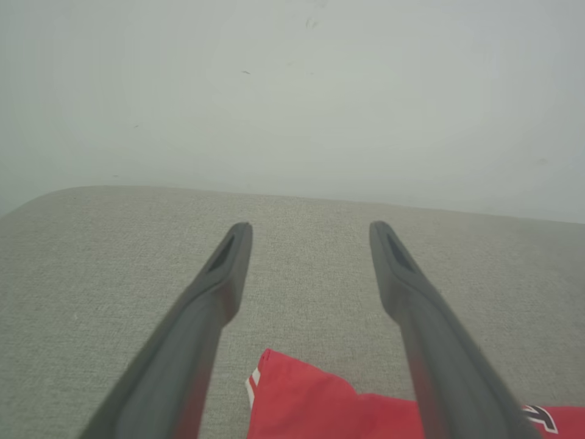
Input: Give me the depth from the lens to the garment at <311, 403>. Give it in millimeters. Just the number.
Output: 196
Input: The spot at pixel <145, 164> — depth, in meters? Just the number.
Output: 0.647
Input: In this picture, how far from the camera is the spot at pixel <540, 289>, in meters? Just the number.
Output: 0.313
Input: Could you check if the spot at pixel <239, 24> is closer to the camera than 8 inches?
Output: No
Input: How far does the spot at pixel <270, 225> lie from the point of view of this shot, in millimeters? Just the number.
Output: 396
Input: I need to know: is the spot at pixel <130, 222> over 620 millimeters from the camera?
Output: No
